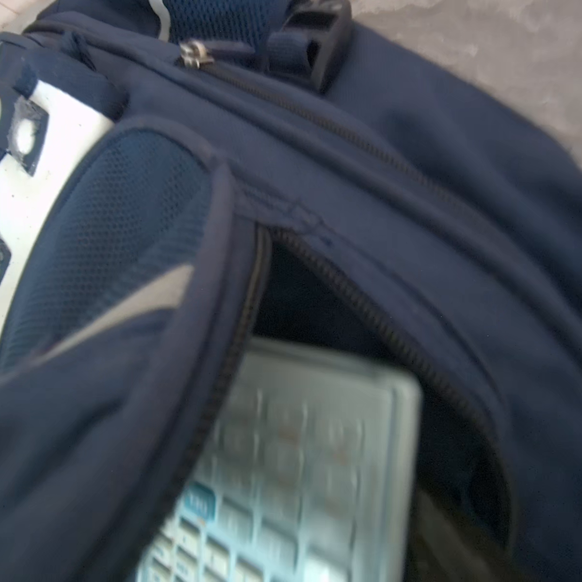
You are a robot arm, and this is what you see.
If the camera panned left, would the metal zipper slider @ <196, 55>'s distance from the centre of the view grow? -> no
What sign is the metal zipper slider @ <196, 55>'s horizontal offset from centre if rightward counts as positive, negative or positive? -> negative
